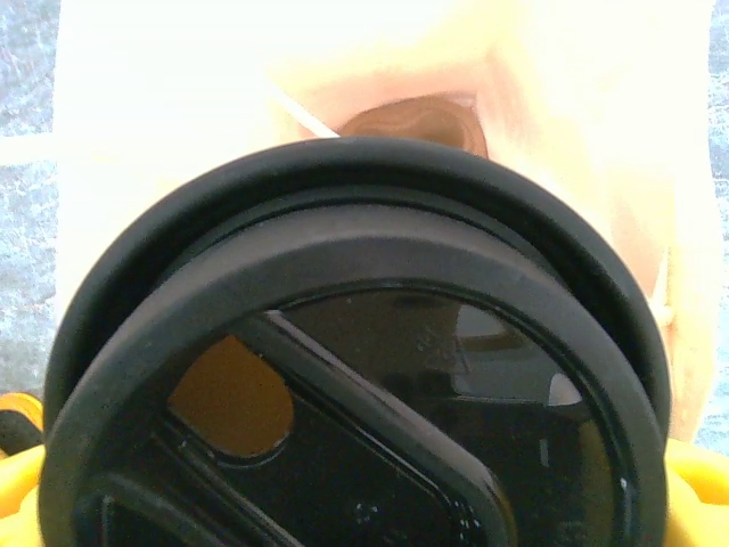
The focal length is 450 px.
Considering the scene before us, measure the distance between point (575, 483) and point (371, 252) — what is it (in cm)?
4.0

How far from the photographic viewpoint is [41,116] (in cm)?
43.7

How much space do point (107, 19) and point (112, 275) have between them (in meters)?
0.20

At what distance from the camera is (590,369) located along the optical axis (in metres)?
0.05

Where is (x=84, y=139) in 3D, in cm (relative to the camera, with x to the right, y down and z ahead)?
(-13.0, -6.0, 20.2)

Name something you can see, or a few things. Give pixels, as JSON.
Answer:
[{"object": "coffee cup", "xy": [353, 376]}]

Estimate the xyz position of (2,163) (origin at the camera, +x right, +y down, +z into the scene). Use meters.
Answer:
(-0.372, -0.108, 0.448)

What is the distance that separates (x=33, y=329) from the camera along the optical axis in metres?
0.43

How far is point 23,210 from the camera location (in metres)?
0.44

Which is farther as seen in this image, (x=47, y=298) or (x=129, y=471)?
(x=47, y=298)

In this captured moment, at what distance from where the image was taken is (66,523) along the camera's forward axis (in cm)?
5.6

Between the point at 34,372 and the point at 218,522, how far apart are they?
0.48 metres

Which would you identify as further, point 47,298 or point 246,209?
point 47,298

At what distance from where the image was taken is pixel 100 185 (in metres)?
0.20

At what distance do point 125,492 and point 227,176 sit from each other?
0.04 m

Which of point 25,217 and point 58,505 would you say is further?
point 25,217

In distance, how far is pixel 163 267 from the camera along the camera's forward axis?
0.210 ft

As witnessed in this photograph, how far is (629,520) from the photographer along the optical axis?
0.06m
